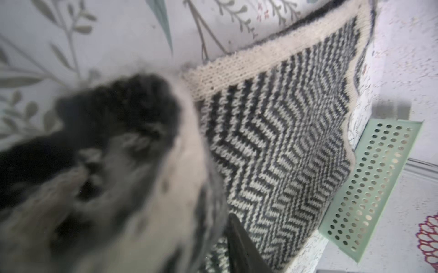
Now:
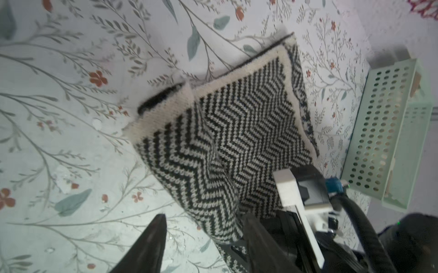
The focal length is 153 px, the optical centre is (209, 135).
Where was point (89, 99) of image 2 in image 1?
out of view
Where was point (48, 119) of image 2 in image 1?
out of view
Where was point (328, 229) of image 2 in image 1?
moved
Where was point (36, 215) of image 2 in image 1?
out of view
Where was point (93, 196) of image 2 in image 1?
out of view
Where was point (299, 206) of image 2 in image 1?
moved
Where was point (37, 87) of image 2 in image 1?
out of view
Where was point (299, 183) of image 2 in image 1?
moved
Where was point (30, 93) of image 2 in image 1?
out of view
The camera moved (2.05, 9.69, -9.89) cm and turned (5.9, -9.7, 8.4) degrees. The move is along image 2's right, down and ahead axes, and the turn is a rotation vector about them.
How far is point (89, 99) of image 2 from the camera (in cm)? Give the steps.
In image 1: out of view, so can't triangulate
Depth ≈ 15.1 cm
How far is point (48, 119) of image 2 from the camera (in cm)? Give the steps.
In image 1: out of view, so can't triangulate
Depth ≈ 13.9 cm
